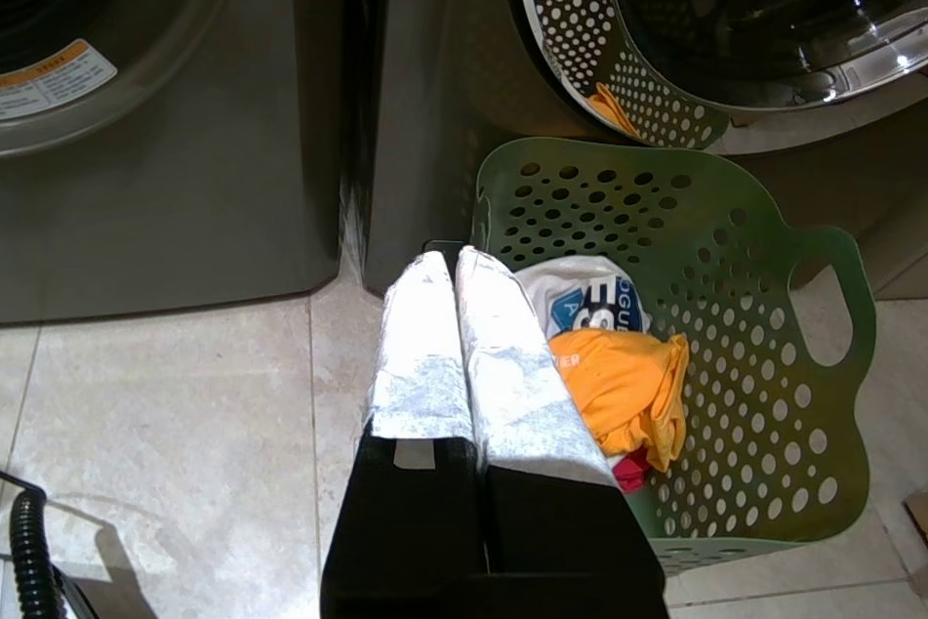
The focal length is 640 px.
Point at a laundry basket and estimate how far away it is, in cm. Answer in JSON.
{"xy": [759, 332], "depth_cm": 59.9}
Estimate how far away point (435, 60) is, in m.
0.543
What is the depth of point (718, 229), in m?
0.654
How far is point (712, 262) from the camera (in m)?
0.666
